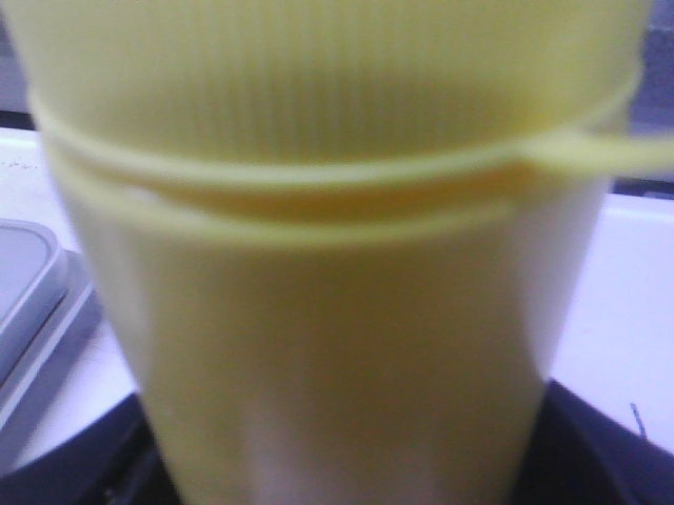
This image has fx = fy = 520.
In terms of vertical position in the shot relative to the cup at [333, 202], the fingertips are further down.
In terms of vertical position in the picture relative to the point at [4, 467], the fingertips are further up.
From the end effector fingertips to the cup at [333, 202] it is 1.9 inches.
